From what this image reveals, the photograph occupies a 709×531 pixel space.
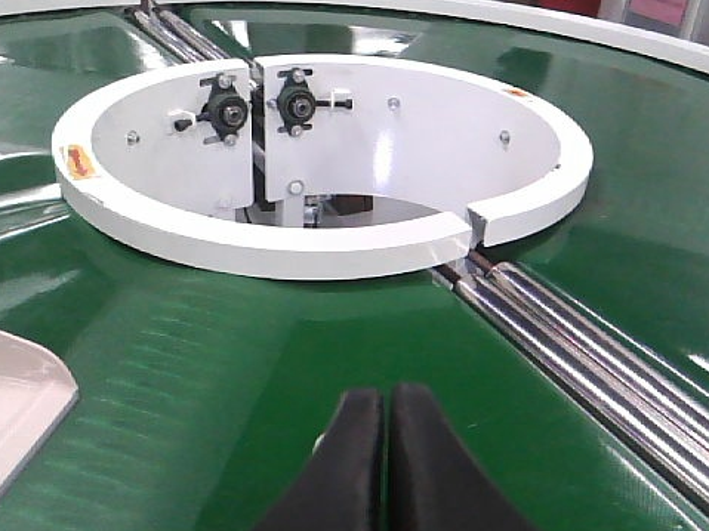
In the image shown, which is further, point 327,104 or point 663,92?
point 663,92

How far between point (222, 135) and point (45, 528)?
0.74 m

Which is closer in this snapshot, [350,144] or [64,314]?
[64,314]

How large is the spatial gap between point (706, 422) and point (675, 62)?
1.05 meters

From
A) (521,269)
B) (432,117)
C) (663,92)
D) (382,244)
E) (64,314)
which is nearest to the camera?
(64,314)

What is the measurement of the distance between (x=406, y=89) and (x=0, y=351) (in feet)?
2.55

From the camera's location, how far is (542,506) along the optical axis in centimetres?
46.8

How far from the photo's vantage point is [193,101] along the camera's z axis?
104.4 centimetres

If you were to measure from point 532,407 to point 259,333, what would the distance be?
224 millimetres

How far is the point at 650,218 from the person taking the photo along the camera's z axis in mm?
836

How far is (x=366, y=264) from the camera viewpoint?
663mm

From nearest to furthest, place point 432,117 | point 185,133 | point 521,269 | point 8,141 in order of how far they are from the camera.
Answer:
point 521,269, point 8,141, point 185,133, point 432,117

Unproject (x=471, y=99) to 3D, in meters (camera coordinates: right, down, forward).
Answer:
(0.176, -0.251, 1.097)

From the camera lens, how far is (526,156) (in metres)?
1.01

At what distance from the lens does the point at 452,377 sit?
1.869 ft

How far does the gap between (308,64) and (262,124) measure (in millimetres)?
117

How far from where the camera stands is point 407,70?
1.14m

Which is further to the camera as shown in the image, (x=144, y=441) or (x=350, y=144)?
(x=350, y=144)

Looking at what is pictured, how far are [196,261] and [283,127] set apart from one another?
1.753ft

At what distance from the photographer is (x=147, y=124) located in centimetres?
98.5

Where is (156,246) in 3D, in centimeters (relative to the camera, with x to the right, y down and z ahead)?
(-18.1, -1.8, 67.6)

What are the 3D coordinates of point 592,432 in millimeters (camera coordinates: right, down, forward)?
(172, 121, 527)

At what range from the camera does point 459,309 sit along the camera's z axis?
64.9 centimetres
